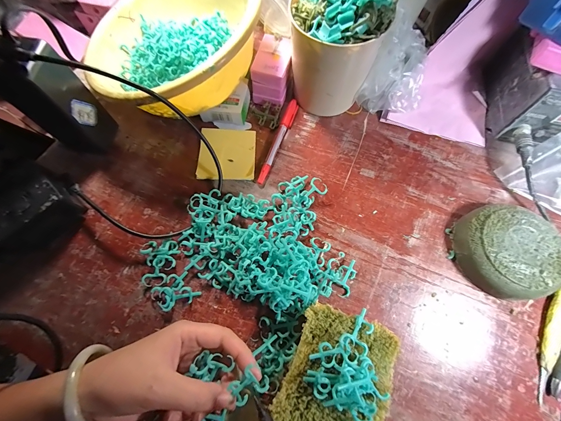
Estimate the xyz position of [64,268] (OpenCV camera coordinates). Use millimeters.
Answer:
(-248, 67, 296)

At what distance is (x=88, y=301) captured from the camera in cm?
28.5

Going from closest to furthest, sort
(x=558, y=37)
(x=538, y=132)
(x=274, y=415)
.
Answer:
(x=274, y=415) < (x=558, y=37) < (x=538, y=132)

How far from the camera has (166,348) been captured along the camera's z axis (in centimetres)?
21.6

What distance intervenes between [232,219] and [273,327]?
132mm

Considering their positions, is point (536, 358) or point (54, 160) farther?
point (54, 160)

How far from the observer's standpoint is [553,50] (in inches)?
10.94

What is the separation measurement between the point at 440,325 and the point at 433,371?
0.152ft

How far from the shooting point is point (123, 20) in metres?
0.351

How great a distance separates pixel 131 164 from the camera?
343 millimetres

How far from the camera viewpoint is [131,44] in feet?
1.190

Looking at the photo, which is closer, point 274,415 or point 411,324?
point 274,415

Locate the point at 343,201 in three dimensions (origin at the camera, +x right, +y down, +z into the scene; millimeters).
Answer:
(81, -12, 331)

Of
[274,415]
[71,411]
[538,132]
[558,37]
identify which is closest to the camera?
[71,411]

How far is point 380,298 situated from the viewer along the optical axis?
0.291m

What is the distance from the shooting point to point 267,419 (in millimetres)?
184

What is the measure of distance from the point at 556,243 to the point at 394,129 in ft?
0.735

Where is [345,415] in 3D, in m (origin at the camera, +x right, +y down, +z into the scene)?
(0.056, 0.176, 0.220)

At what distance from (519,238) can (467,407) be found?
18.4 cm

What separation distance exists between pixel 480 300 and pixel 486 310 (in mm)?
12

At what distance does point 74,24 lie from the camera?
419 mm

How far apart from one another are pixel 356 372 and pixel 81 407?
0.213 m

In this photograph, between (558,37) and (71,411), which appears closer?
(71,411)
